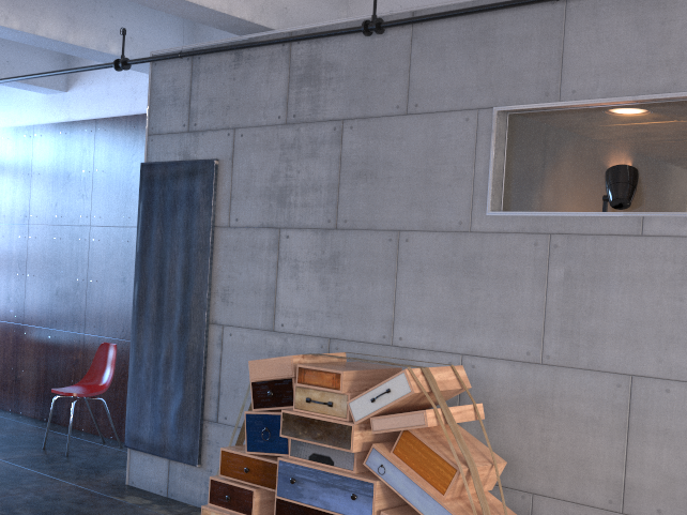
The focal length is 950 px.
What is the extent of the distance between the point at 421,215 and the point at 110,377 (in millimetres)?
4186

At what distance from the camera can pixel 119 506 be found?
261 inches

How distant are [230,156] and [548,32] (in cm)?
251

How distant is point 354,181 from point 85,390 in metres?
3.90

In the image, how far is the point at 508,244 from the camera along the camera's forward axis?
5.24m

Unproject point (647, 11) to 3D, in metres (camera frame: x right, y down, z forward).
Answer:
(1.51, -1.22, 4.81)

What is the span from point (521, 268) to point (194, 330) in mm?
2671

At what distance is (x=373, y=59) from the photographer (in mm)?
5923

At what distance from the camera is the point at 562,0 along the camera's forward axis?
511cm

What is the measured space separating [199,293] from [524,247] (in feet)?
8.61

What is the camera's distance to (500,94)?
5.33m

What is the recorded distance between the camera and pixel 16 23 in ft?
23.9

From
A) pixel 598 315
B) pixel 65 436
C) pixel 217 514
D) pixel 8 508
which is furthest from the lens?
pixel 65 436

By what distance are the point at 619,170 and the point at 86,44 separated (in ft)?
15.5

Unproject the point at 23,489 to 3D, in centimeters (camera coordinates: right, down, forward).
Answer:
(-238, 173, 692)

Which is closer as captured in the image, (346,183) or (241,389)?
(346,183)

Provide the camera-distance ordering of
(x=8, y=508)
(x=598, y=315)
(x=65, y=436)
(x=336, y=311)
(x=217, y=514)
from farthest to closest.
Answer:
1. (x=65, y=436)
2. (x=8, y=508)
3. (x=336, y=311)
4. (x=217, y=514)
5. (x=598, y=315)

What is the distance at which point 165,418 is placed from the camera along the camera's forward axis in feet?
22.9

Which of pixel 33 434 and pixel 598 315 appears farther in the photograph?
pixel 33 434

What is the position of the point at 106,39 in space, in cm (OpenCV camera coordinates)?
(-198, -182, 793)

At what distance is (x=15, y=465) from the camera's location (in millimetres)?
7717

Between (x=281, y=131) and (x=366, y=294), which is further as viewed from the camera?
(x=281, y=131)

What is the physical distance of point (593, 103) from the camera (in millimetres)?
4963
